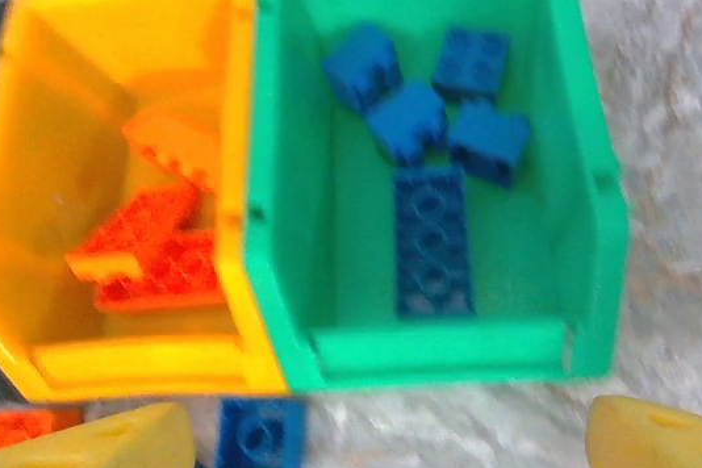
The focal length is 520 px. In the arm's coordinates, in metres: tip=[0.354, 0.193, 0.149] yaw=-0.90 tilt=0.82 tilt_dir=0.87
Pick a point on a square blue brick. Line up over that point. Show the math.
Square blue brick: at (471, 65)
Going straight down, the gripper lands at: (458, 423)
Offset right in the picture ≈ 0.020 m
Offset up in the picture ≈ 0.157 m
Picture right, in the arm's axes = (cos(yaw), sin(yaw)) = (cos(-0.90), sin(-0.90)) = (0.622, -0.783)
Picture up, in the arm's axes = (-sin(yaw), cos(yaw)) = (0.783, 0.622)
Move = offset right * picture right + offset up * picture up = 0.020 * (0.622, -0.783) + 0.157 * (0.783, 0.622) = (0.135, 0.082) m
Target = tip + move = (0.354, 0.193) + (0.135, 0.082) = (0.489, 0.275) m
Length of the move = sqrt(0.135^2 + 0.082^2) = 0.158 m
Lined up before the move (within 0.02 m)? 0.158 >= 0.02, so no
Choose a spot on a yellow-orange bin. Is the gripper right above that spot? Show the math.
Yellow-orange bin: at (95, 51)
Going straight down, the gripper lands at: (458, 423)
Offset right in the picture ≈ -0.163 m
Offset up in the picture ≈ 0.178 m
Picture right, in the arm's axes = (cos(yaw), sin(yaw)) = (cos(-0.90), sin(-0.90)) = (0.622, -0.783)
Picture up, in the arm's axes = (-sin(yaw), cos(yaw)) = (0.783, 0.622)
Move = offset right * picture right + offset up * picture up = -0.163 * (0.622, -0.783) + 0.178 * (0.783, 0.622) = (0.038, 0.238) m
Target = tip + move = (0.354, 0.193) + (0.038, 0.238) = (0.392, 0.431) m
Length of the move = sqrt(0.038^2 + 0.238^2) = 0.241 m
Lined up (within 0.02 m)? 0.241 >= 0.02, so no
